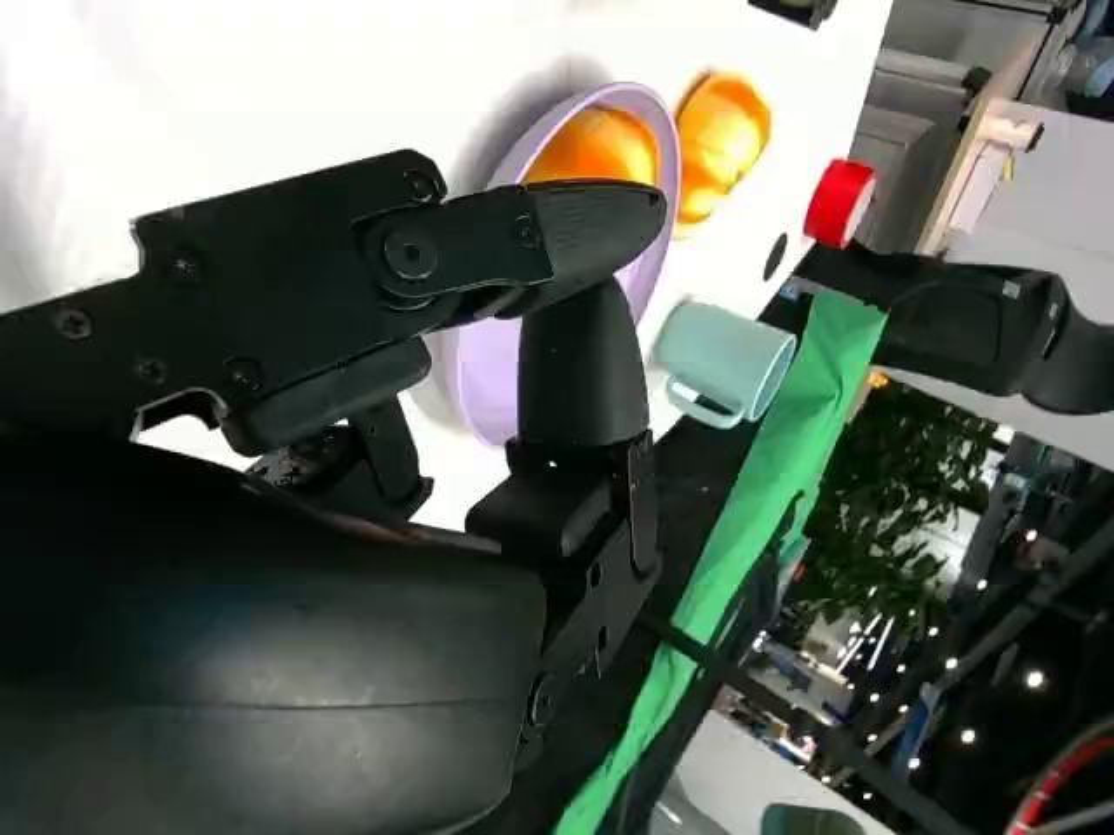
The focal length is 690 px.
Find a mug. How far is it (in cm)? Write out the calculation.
Location: (724, 362)
Edge pixels: (654, 344), (776, 390)
Size in the image = sqrt((776 - 654)^2 + (390 - 344)^2) = 130 px
Physical size: about 11.3 cm
Distance = focal length * physical size / size in the image = 690 * 11.3 / 130 = 60.0 cm
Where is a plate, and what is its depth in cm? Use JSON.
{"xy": [479, 366], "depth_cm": 34.8}
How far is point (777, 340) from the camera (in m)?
0.544
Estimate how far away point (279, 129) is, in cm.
21.2
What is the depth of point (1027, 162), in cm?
185.0
